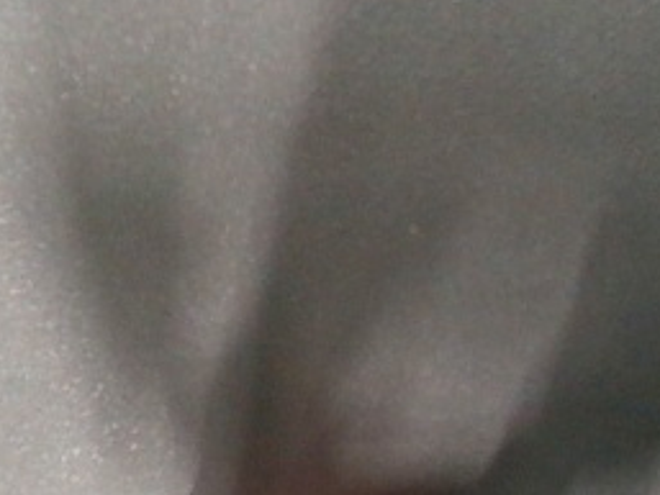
Question: Find the real distance, not the image one, between the point at (24,8) and the point at (270,455).
Answer: Approx. 7 cm

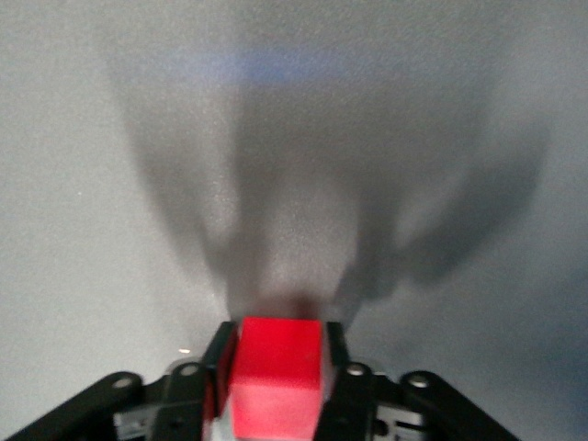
Question: Find the real distance, not the image one, between the point at (459,83) and the red cube at (276,368).
Answer: Approx. 12 cm

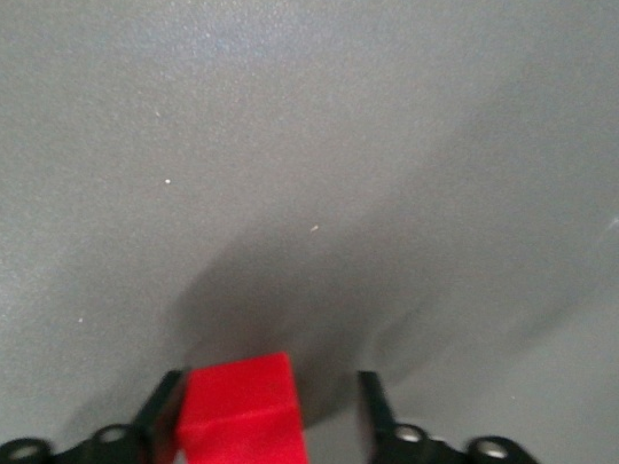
Question: Find the real distance, not the image one, between the point at (236,54) and the red cube at (244,440).
Answer: Approx. 12 cm

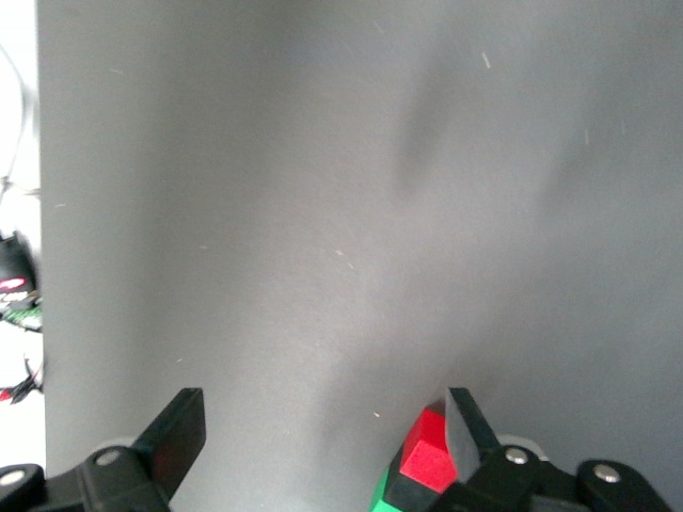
Question: Find the real distance, not the image one, between the point at (391,406) and the red cube at (432,453).
Answer: Approx. 5 cm

